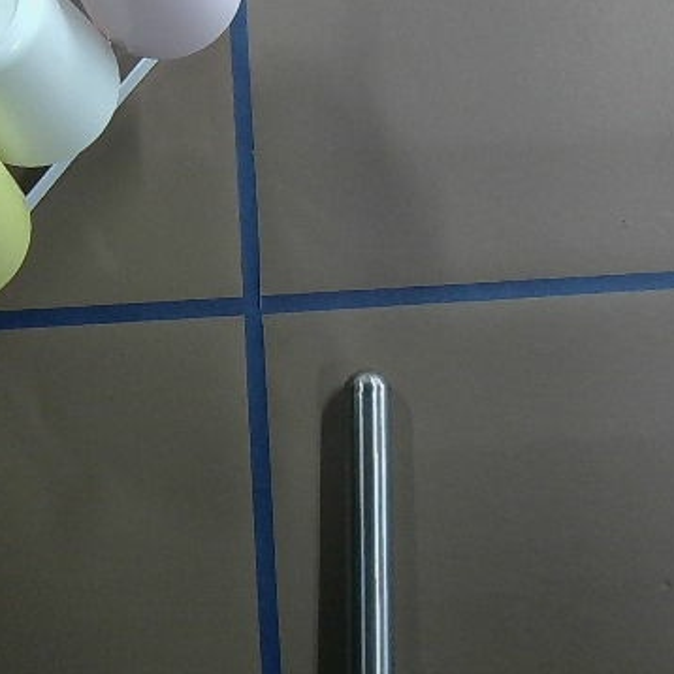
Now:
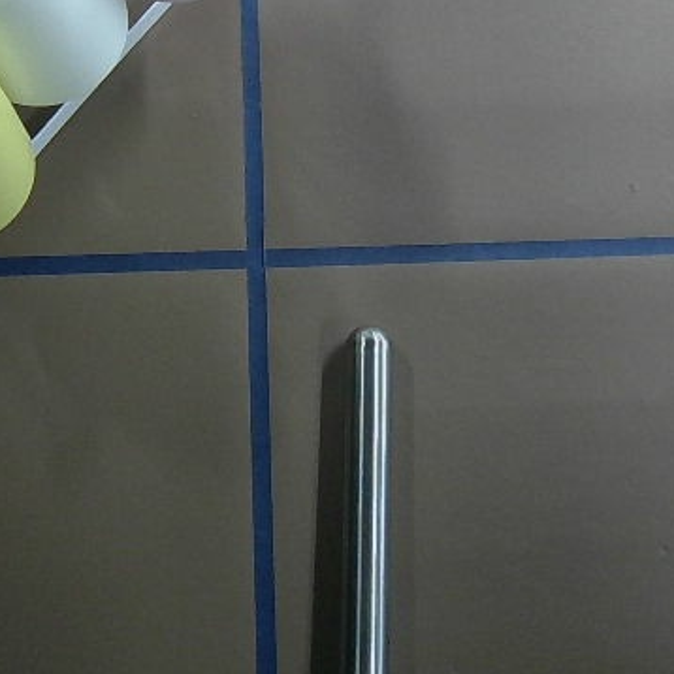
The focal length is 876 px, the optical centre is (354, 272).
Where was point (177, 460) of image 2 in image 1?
[179, 508]
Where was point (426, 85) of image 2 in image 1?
[417, 127]
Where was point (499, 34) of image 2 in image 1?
[488, 75]
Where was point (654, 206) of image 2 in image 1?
[646, 241]
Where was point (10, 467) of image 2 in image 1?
[13, 520]
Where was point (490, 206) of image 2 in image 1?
[484, 245]
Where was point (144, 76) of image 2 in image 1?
[137, 124]
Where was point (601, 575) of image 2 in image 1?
[604, 612]
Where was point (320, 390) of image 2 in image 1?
[320, 435]
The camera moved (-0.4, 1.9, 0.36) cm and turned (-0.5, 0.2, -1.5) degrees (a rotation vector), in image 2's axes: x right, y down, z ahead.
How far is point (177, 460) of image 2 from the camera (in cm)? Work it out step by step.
Match in image 1: (179, 508)
Lens distortion: small
Corrected for the turn = (179, 508) rotated by (0.5, -0.2, 1.5) degrees = (170, 495)
Disparity in y = 495 − 460 = 35 px
Pixels from centre = 495 − 272 = 223 px
Depth = (focal length × move down − pixels from centre × move ahead) / disparity = (876 × 1.9 − 223 × 0.36) / 35 = (1664.4 − 80.28) / 35 = 1584.12 / 35 = 45.3 cm
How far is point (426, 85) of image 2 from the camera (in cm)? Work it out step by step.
Match in image 1: (417, 127)
Lens distortion: small
Corrected for the turn = (417, 127) rotated by (0.5, -0.2, 1.5) degrees = (418, 121)
Disparity in y = 121 − 85 = 36 px
Pixels from centre = 121 − 272 = -151 px
Depth = (focal length × move down − pixels from centre × move ahead) / disparity = (876 × 1.9 − (-151) × 0.36) / 36 = (1664.4 − (-54.36)) / 36 = 1718.76 / 36 = 47.7 cm
